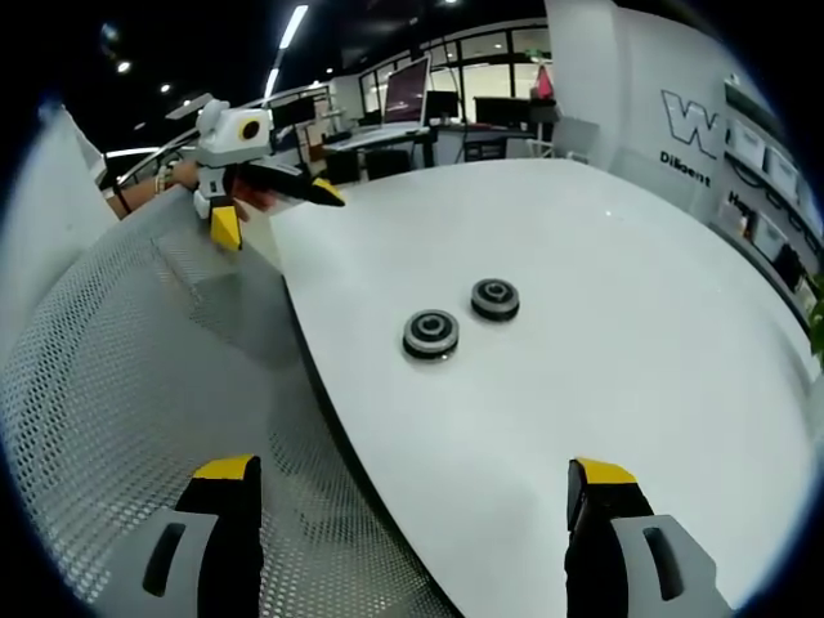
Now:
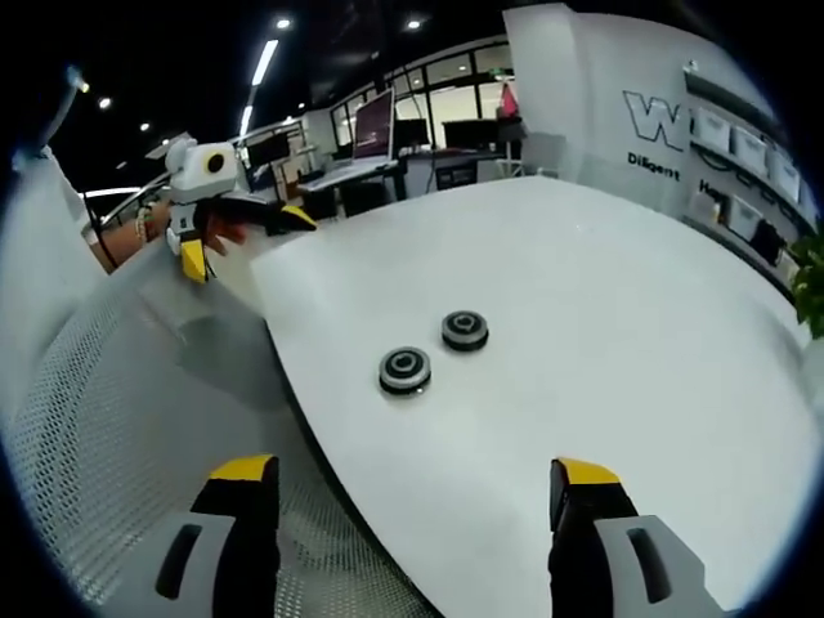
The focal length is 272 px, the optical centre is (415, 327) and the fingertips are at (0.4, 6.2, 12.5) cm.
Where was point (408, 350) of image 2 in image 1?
[437, 313]
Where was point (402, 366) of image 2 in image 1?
[429, 329]
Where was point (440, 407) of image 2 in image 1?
[465, 377]
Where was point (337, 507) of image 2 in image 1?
[344, 473]
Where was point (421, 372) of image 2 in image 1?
[448, 338]
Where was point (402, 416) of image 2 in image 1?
[424, 383]
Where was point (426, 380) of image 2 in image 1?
[452, 346]
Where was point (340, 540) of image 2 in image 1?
[345, 508]
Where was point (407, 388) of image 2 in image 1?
[432, 352]
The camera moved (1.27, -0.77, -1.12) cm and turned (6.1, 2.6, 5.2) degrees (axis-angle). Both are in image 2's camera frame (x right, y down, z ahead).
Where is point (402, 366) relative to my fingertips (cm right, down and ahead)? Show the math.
Same point in image 1: (429, 329)
Lens distortion: small
Corrected for the turn = (429, 329) rotated by (-6.1, -2.6, -5.2) degrees = (418, 357)
Disparity in x = 418 - 402 = 16 px
Pixels from centre = 418 - 415 = 3 px
Depth = (focal length × move right - pixels from centre × move ahead) / disparity = (272 × 1.27 - 3 × (-1.12)) / 16 = (345.44 - (-3.36)) / 16 = 348.8 / 16 = 21.8 cm
Right of the camera = (x - centre x) × depth / focal length = (402 - 415) × 21.8 / 272 = -1.0 cm
Down from the camera = (y - centre y) × depth / focal length = (366 - 327) × 21.8 / 272 = 3.1 cm
From the fingertips = (right, down, depth) - fingertips = (-1.0, 3.1, 21.8) - (0.4, 6.2, 12.5) = (-1.4, -3.1, 9.3) cm
Between the fingers? no
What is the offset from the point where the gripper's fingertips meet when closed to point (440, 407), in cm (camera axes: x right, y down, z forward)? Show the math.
Same point in image 1: (465, 377)
Lens distortion: small
Corrected for the turn = (465, 377) rotated by (-6.1, -2.6, -5.2) degrees = (459, 403)
Disparity in x = 459 - 440 = 19 px
Pixels from centre = 459 - 415 = 44 px
Depth = (focal length × move right - pixels from centre × move ahead) / disparity = (272 × 1.27 - 44 × (-1.12)) / 19 = (345.44 - (-49.28)) / 19 = 394.72 / 19 = 20.8 cm
Right of the camera ≈ 2.0 cm
Down from the camera ≈ 6.3 cm
From the fingertips = (right, down, depth) - fingertips = (2.0, 6.3, 20.8) - (0.4, 6.2, 12.5) = (1.6, 0.1, 8.3) cm
Between the fingers? no
